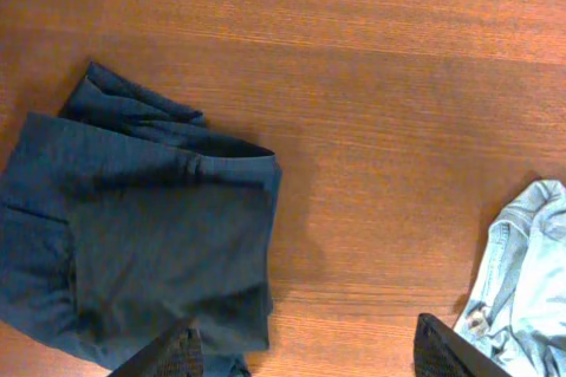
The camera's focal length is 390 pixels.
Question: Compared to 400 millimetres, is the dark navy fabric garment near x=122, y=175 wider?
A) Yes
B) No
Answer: B

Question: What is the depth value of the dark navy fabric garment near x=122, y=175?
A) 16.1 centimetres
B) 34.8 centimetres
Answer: B

